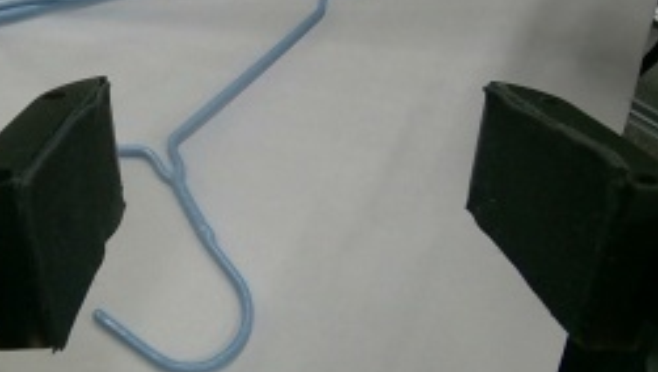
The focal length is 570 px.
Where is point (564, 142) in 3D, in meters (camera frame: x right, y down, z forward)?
(0.036, -0.007, 0.091)

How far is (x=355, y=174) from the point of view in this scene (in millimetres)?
281

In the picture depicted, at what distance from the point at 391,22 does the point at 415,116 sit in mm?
68

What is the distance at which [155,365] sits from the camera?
21.0cm

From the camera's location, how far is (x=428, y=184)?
11.46 inches

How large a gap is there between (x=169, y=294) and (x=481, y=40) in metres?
0.243

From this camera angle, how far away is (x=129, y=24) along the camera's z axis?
0.285 metres

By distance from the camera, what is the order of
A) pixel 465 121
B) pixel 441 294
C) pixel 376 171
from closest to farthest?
pixel 441 294 → pixel 376 171 → pixel 465 121

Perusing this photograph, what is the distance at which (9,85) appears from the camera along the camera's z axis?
24.8cm

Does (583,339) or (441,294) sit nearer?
(583,339)

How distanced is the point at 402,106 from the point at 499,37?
9.6 centimetres

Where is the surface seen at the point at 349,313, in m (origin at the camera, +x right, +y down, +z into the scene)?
(0.008, 0.054, 0.245)

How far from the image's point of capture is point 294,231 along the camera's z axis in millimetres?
256

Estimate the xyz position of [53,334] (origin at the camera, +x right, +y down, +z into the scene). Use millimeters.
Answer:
(-40, 22, 79)

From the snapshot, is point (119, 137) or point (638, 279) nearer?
point (638, 279)

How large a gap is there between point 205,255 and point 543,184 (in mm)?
169

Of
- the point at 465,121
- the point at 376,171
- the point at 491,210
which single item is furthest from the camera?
the point at 465,121

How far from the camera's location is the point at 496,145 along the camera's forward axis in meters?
0.109

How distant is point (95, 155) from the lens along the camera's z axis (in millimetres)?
95

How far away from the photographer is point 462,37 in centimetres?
35.3

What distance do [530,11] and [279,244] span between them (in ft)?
0.805

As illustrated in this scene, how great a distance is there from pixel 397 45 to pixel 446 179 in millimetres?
88

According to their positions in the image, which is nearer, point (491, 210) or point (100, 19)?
point (491, 210)
